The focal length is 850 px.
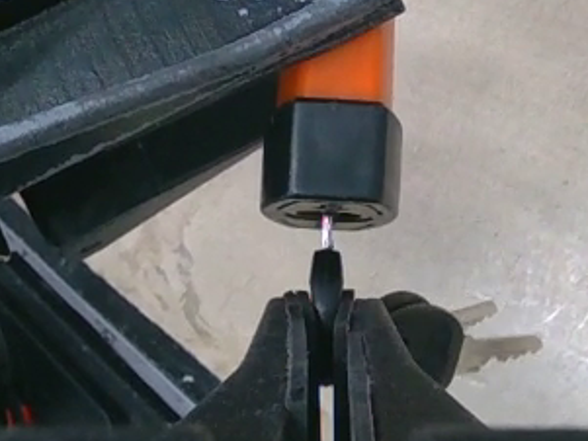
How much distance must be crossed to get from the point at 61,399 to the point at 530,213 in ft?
0.824

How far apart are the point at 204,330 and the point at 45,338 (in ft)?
0.352

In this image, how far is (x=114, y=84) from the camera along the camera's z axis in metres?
0.124

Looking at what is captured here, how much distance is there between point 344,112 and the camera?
13.1 centimetres

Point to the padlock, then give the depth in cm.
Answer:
(336, 131), 13.1 cm

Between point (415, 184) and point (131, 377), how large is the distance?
0.580ft

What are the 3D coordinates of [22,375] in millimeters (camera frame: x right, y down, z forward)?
(-129, 73, 420)

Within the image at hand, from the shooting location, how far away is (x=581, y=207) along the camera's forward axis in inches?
9.15

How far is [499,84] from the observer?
0.808 feet

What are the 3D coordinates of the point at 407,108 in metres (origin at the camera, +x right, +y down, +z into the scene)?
(0.037, -0.036, 0.270)

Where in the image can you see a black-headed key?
(329,270)

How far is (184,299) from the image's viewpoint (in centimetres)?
35.5

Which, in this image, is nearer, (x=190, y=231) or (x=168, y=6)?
(x=168, y=6)

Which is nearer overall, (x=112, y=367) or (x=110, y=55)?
(x=110, y=55)

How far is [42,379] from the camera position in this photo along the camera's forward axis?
1.350ft

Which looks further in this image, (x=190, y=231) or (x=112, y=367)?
(x=112, y=367)

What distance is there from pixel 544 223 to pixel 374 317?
129 mm

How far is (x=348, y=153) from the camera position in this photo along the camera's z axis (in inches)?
5.14

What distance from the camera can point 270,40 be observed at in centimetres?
12.4
